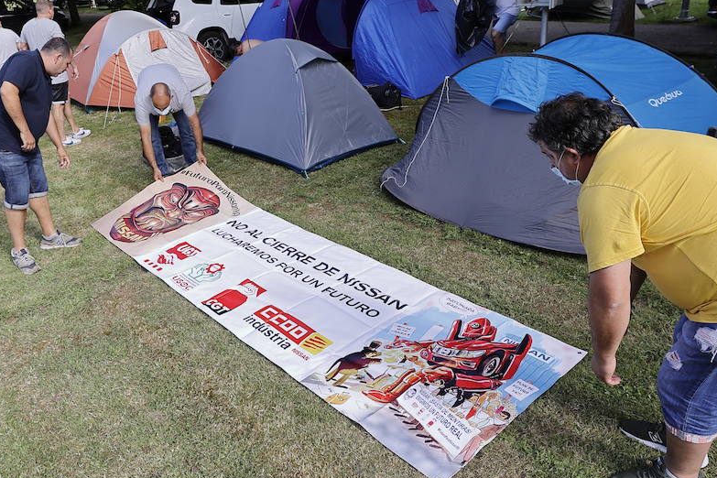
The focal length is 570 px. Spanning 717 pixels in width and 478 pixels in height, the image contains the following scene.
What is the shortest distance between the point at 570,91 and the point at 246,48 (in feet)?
21.1

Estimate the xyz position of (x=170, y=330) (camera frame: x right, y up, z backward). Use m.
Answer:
(-1.32, -0.64, -3.86)

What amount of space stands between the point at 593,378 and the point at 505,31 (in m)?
7.51

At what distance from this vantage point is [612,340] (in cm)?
224

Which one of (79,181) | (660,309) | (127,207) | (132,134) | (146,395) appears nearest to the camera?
(146,395)

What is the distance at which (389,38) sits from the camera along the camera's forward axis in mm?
8734

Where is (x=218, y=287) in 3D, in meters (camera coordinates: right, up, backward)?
(-1.10, -0.37, -4.34)

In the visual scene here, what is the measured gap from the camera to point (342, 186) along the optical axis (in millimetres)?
6082

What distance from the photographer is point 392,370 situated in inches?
136

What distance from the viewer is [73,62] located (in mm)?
9683

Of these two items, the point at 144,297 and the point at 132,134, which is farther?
the point at 132,134

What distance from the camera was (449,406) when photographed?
320 centimetres

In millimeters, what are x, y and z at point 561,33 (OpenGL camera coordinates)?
(4309, 4468, -13023)

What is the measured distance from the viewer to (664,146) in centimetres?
214

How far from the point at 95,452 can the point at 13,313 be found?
5.73ft

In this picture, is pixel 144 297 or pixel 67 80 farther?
pixel 67 80

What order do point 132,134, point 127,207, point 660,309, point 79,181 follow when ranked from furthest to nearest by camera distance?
point 132,134 > point 79,181 > point 127,207 > point 660,309

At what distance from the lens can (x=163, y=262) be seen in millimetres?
4659

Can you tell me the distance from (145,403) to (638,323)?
10.2 ft

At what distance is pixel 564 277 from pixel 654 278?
213 cm

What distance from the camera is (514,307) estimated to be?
4.08 metres

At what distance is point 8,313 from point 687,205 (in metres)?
4.25

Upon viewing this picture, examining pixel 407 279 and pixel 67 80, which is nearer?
pixel 407 279
